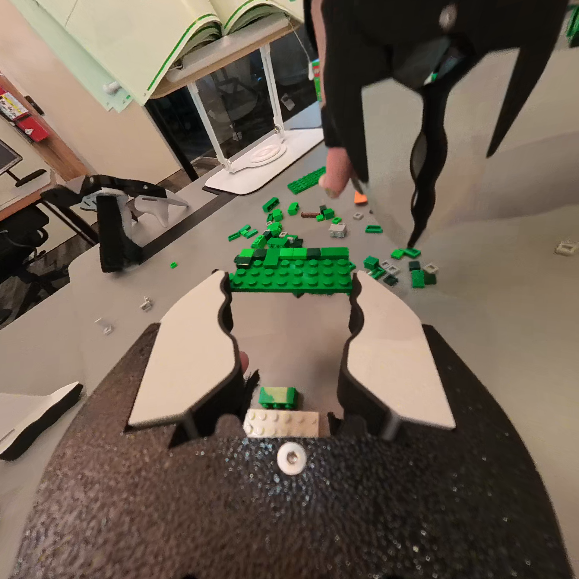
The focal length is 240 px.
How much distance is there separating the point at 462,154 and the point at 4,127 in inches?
144.44

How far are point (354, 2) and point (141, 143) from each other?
12.989 feet

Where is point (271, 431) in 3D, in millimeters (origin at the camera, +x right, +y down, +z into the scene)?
(-11, 86, 146)

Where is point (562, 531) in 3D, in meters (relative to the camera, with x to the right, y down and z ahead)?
(0.106, 0.094, 0.094)

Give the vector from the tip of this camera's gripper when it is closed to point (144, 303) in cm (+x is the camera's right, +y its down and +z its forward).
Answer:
(-16.2, 2.5, 12.5)

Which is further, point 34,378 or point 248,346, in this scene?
point 34,378

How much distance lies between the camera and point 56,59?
2.36 meters

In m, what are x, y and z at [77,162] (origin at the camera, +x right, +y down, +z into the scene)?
(-1.564, -0.932, 1.789)

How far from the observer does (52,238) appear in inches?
115.68

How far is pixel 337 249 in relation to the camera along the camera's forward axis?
0.463 ft

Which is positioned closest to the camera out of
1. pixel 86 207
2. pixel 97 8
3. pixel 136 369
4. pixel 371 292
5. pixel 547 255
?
pixel 136 369

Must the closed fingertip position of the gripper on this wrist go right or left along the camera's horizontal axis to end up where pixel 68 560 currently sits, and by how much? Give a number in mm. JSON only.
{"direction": "left", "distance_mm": 36}

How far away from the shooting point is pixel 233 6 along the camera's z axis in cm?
29.6

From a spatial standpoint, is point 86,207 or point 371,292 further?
point 86,207

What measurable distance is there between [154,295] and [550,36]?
343mm

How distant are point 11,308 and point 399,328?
330.8 centimetres

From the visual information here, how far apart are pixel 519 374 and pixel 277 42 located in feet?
13.94

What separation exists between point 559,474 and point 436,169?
148 millimetres

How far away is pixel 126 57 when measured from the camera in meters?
0.27

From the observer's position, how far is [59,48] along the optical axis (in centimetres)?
27.0

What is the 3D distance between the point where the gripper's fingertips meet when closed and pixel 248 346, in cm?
8.5

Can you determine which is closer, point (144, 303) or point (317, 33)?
point (317, 33)

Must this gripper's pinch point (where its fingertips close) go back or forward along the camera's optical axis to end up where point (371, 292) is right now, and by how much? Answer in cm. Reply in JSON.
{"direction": "back", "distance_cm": 3.8}

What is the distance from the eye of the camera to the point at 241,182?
0.42 m

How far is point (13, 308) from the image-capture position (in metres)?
2.18

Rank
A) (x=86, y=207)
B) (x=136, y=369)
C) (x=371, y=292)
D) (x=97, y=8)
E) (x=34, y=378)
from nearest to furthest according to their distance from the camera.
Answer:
(x=136, y=369) → (x=371, y=292) → (x=97, y=8) → (x=34, y=378) → (x=86, y=207)

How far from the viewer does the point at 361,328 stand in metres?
0.09
